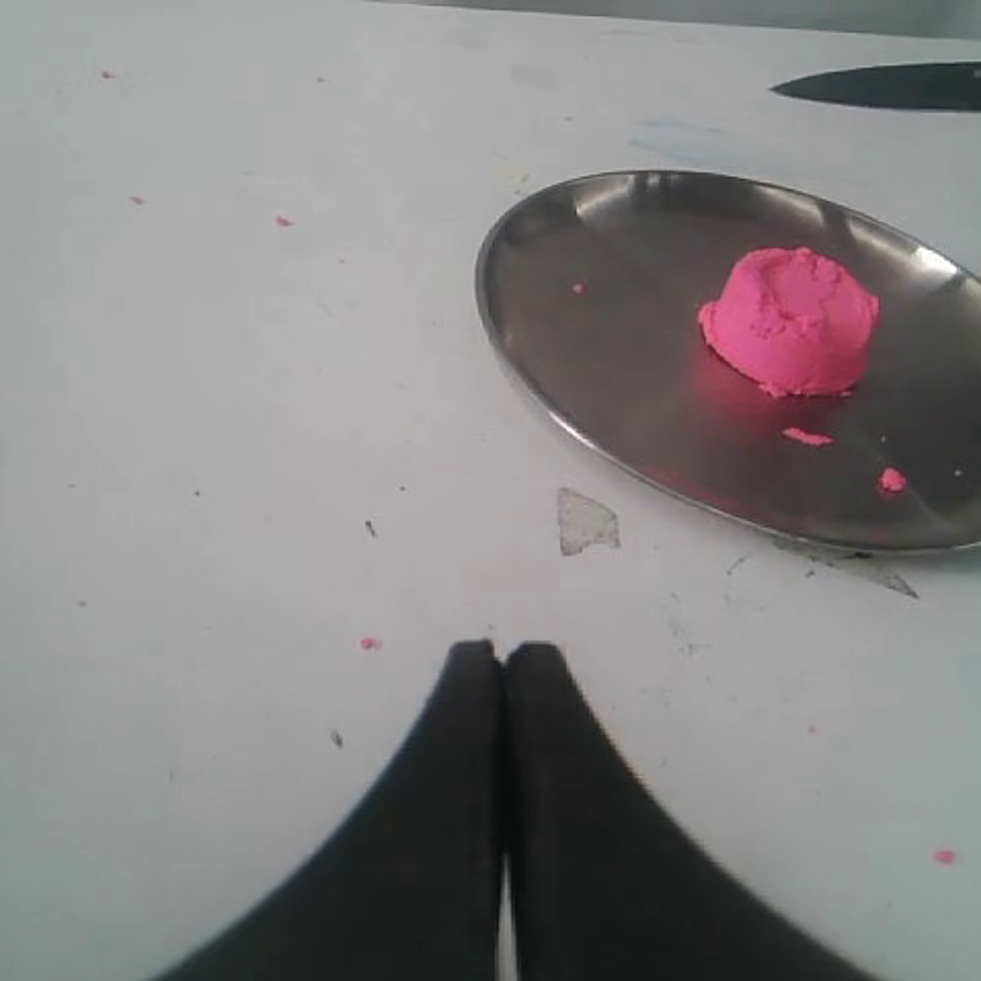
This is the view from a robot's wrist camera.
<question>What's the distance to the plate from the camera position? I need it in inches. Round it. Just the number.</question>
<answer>16</answer>
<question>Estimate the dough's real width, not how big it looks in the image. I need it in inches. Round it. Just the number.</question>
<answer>3</answer>
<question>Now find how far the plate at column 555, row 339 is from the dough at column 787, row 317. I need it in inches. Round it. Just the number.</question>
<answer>4</answer>
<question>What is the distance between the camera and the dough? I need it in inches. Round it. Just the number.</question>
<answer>16</answer>
